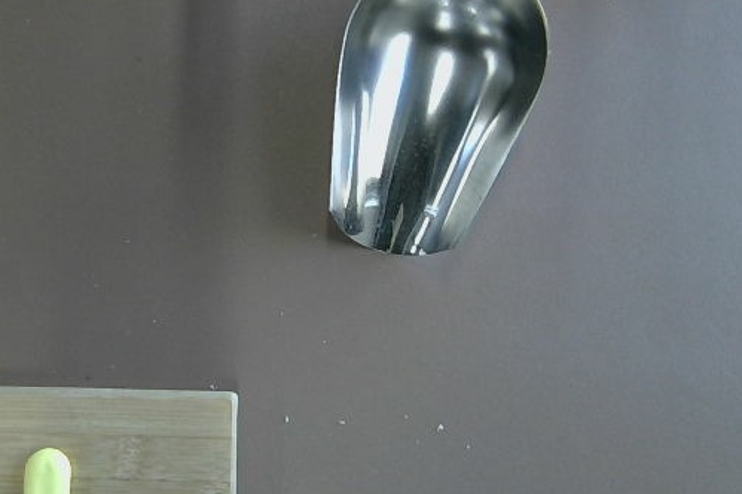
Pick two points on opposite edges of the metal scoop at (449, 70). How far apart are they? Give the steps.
True size ~ 9.5 cm
Edges: (341, 55), (540, 84)
Size in the image = sqrt((540 - 341)**2 + (84 - 55)**2) = 201 px
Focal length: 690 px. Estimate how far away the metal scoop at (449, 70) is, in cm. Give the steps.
Distance = focal length * true size / size in the image = 690 * 9.5 / 201 = 32.6 cm
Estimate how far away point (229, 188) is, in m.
0.36
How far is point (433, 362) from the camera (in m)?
0.36
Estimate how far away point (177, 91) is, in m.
0.36
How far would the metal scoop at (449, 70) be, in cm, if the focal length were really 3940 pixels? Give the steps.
Distance = focal length * true size / size in the image = 3940 * 9.5 / 201 = 186.2 cm
